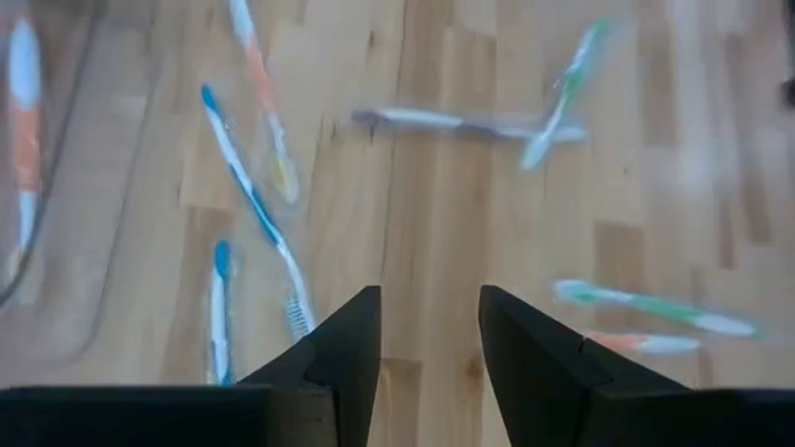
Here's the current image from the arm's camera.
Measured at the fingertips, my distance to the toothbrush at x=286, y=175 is 0.194 m.
